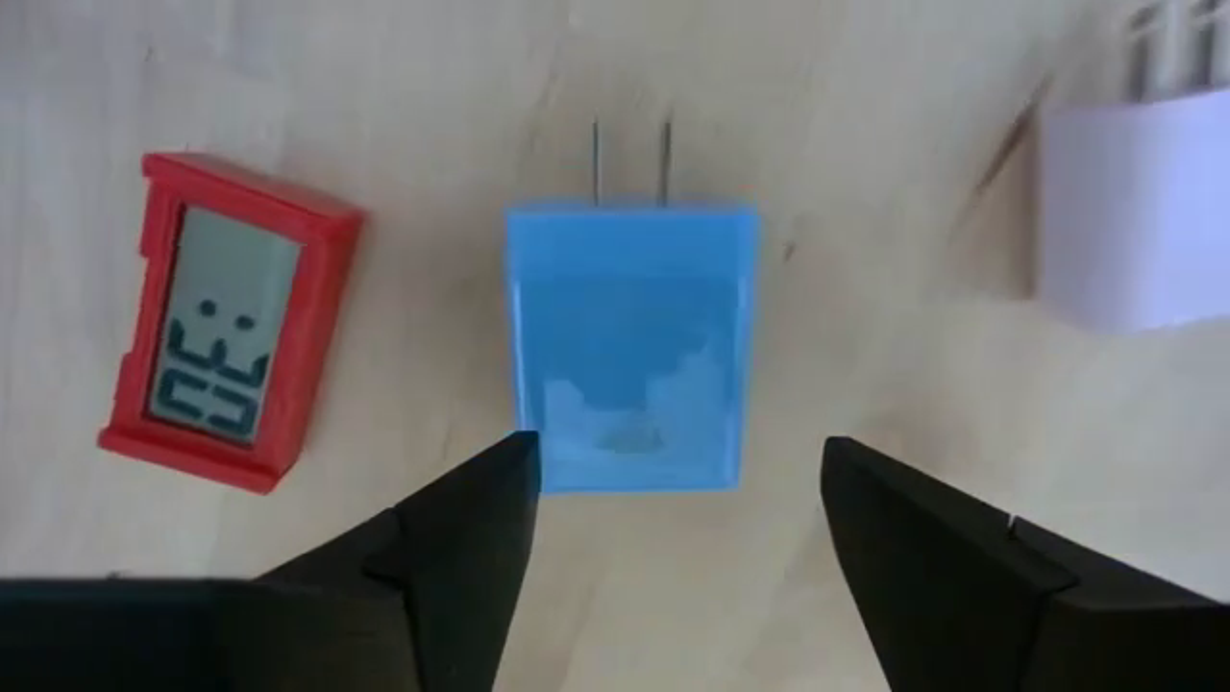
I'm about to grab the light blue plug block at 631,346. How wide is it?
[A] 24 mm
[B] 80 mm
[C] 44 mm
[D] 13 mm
C
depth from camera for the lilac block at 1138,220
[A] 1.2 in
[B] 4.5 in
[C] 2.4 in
B
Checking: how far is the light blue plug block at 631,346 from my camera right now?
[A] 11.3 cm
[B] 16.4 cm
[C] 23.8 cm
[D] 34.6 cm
A
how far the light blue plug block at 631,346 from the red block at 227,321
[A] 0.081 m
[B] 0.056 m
A
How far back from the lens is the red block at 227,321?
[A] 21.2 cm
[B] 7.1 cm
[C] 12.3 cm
C
